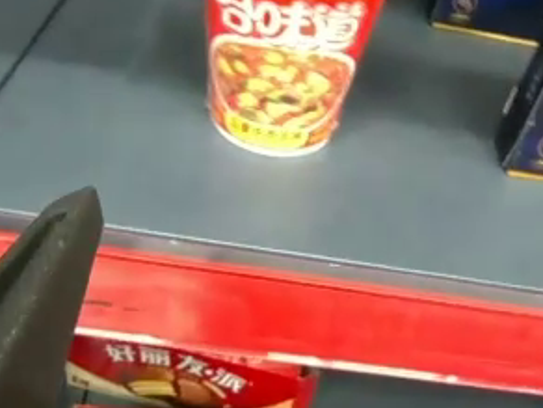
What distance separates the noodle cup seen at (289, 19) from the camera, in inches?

10.3 inches

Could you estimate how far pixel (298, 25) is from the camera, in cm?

26.4 centimeters

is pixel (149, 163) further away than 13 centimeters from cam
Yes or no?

Yes

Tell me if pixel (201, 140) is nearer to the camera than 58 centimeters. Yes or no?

Yes

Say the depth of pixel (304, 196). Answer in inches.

11.8 inches

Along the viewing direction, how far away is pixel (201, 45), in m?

0.394 meters

